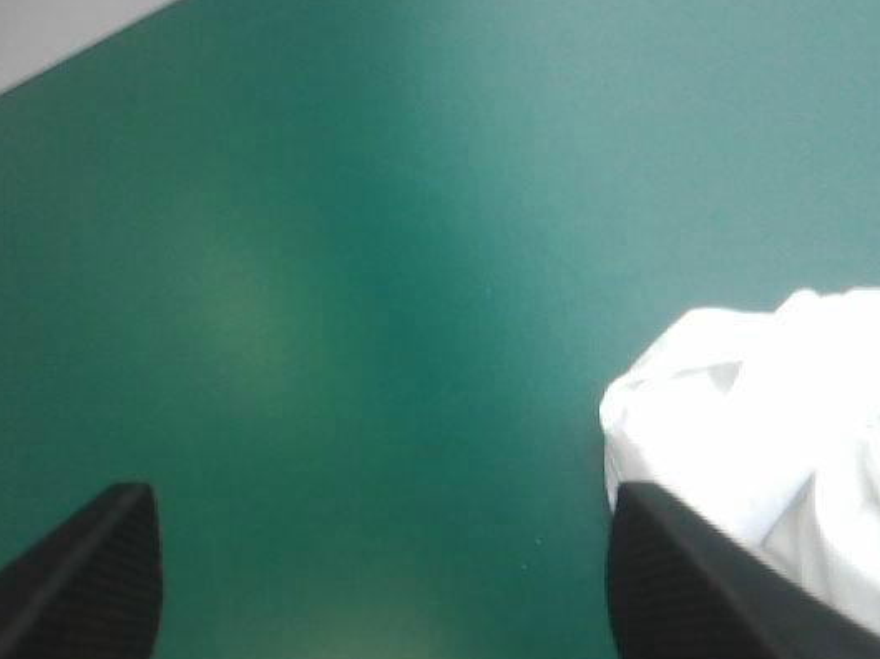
The lateral correction needed for the T-shirt seen at x=787, y=449 is to the right.
The approach depth from the fingertips to the T-shirt seen at x=787, y=449 is about 20.1 centimetres.
